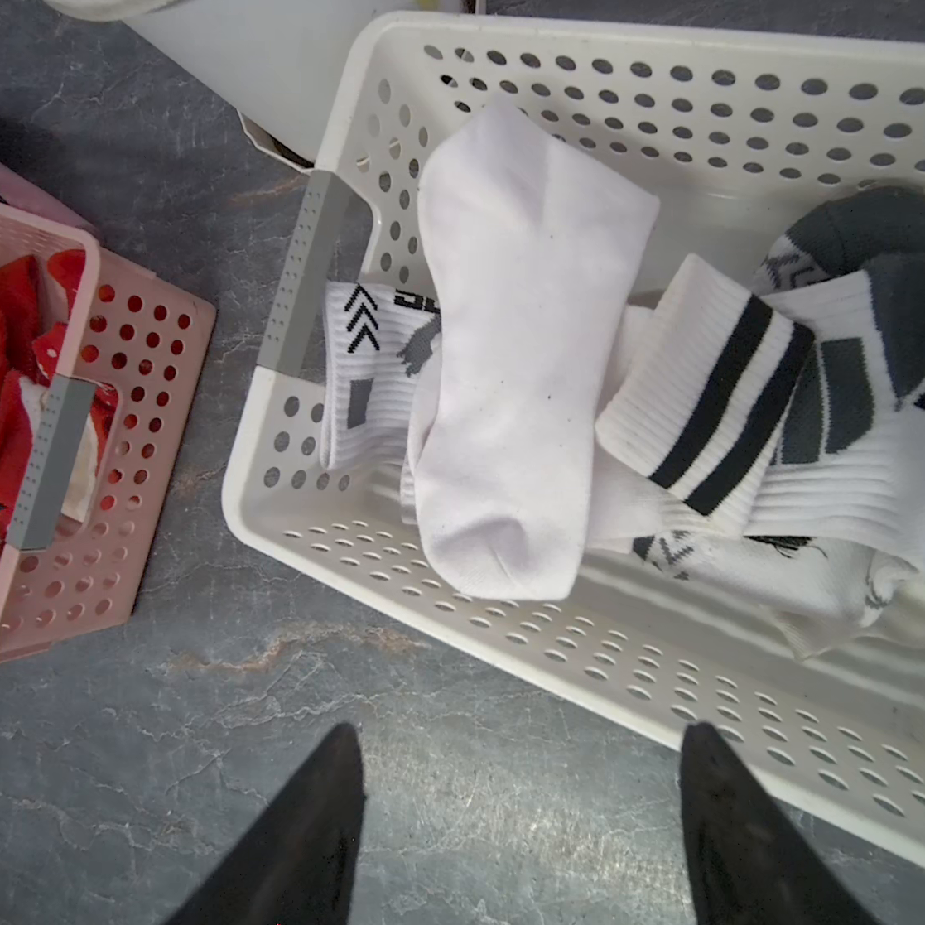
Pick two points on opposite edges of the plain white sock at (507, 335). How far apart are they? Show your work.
True size ≈ 16.0 cm
Edge pixels: (453, 584), (551, 137)
Size in the image = √((551 − 453)² + (584 − 137)²) = 458 px
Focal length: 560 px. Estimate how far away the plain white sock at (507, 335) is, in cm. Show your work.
Depth = focal length × true size / size in the image = 560 × 16.0 / 458 = 19.6 cm
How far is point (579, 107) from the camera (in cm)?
23.1
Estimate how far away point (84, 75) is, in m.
0.400
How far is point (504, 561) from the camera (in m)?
0.192
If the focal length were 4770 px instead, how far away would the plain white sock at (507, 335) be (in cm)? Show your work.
Depth = focal length × true size / size in the image = 4770 × 16.0 / 458 = 166.6 cm
